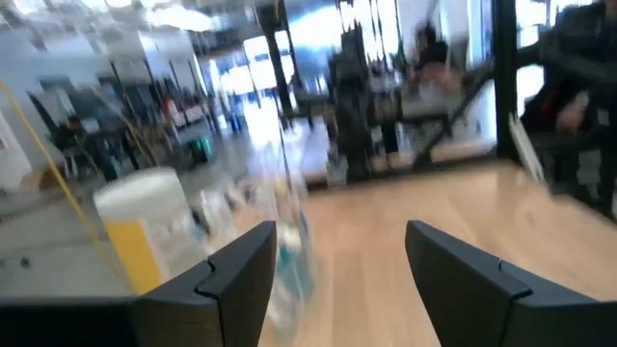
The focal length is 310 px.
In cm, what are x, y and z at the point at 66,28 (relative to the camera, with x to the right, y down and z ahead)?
(-321.4, -194.2, 405.1)

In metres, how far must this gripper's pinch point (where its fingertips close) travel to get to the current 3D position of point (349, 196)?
0.64

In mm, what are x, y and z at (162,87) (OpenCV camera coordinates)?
(-2146, -1289, 4483)

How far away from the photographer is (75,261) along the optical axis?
8.746ft

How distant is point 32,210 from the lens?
4.44 m

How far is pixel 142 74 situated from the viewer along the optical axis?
440.1cm

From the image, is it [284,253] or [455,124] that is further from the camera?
[455,124]

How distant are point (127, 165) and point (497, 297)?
539.1 cm

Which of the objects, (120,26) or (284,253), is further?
(120,26)

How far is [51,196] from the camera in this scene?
15.913 ft

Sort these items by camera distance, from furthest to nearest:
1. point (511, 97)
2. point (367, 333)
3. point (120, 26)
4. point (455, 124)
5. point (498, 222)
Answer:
point (120, 26)
point (455, 124)
point (511, 97)
point (498, 222)
point (367, 333)

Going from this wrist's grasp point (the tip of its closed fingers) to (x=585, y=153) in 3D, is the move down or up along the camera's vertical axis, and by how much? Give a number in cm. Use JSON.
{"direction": "up", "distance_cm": 7.2}

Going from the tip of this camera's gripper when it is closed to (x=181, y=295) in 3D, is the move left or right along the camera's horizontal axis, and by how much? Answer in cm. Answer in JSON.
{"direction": "left", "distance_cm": 3.5}

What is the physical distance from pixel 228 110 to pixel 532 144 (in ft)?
14.36

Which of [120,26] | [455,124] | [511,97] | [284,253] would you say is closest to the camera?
[284,253]

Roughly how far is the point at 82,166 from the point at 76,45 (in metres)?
1.64

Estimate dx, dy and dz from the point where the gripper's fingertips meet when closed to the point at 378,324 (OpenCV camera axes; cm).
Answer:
(7.2, 16.1, 26.8)

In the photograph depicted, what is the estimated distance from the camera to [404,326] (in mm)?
367

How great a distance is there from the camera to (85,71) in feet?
14.05

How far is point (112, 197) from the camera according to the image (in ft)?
1.25

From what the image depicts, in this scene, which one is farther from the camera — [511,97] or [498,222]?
[511,97]

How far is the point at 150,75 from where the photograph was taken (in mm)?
4421

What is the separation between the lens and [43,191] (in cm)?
492.0

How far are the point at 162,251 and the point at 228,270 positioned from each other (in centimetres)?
38.6

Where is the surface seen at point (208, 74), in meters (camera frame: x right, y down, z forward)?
(-1.464, -1.457, 4.453)

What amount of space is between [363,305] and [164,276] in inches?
10.52

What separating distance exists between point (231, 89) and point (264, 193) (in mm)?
4420
